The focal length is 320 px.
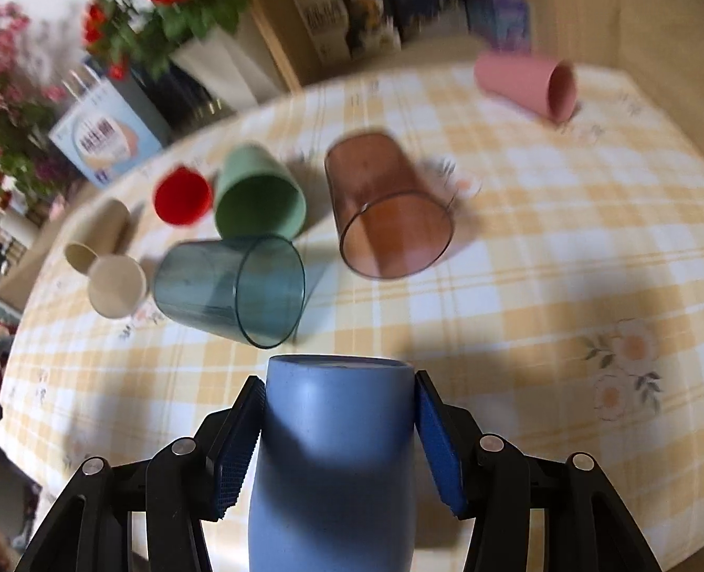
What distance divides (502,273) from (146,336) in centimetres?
30.3

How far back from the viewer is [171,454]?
0.207 ft

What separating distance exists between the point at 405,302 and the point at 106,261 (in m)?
0.275

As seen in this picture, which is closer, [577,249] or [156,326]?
[577,249]

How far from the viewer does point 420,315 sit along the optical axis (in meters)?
0.198

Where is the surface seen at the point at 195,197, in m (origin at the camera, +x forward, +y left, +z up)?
(0.327, 0.175, 0.103)

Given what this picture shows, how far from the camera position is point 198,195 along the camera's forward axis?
328 millimetres

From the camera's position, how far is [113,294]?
0.261 meters

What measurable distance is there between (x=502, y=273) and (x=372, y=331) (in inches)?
3.69

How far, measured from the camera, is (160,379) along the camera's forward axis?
226 millimetres

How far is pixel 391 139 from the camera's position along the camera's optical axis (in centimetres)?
20.8

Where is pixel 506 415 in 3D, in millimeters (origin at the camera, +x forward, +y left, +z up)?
(151, -84, -68)

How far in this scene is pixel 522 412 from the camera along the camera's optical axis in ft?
0.488

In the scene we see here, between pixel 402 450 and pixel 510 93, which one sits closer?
pixel 402 450

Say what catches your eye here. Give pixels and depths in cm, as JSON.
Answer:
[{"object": "blue cup", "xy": [336, 487], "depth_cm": 8.0}]

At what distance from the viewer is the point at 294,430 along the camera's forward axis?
8.9 cm

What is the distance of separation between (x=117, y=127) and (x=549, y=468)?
0.832 meters

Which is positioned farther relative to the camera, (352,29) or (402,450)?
(352,29)
